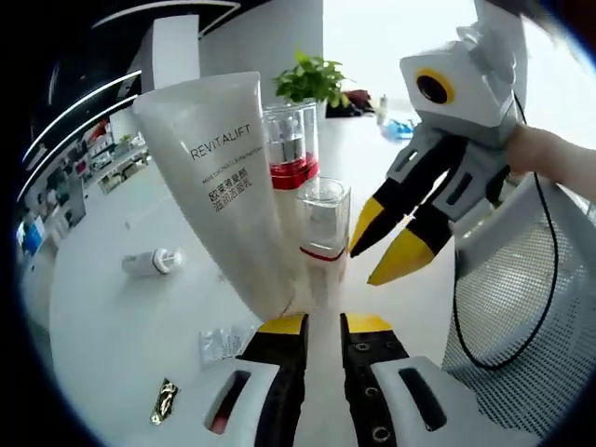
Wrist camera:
(1) Tell me the distance from the viewpoint to the point at x=482, y=234. Answer in m. No need to be exact. Use a full sentence.
Solution: The point at x=482, y=234 sits 0.19 m from the camera.
(2) Camera distance of the potted green plant at pixel x=312, y=79, in m? No need to be exact. Use a full sentence.
Solution: In camera coordinates, the potted green plant at pixel x=312, y=79 has a depth of 0.69 m.
(3) Between the point at x=214, y=295 and the point at x=250, y=329, which is nearer the lens? Use a full sentence.
Solution: Of the point at x=250, y=329 and the point at x=214, y=295, the camera is closer to the point at x=250, y=329.
(4) Tell me the distance from the viewpoint to the point at x=232, y=156. Answer in m. No need to be exact. Use a full sentence.
Solution: From the lens, the point at x=232, y=156 is about 0.07 m away.
(5) What's the range from the camera to the point at x=251, y=328, in m? No need to be exact. Use a full sentence.
Solution: In this image, the depth of the point at x=251, y=328 is roughly 0.16 m.
(6) What depth would a depth sensor at the camera report for the point at x=193, y=290, in m? No need to be exact. Use a full sentence.
Solution: The range from the camera to the point at x=193, y=290 is 0.19 m.
(7) how about the point at x=163, y=260, is it farther than 0.1 m from the camera
Yes or no?
Solution: yes
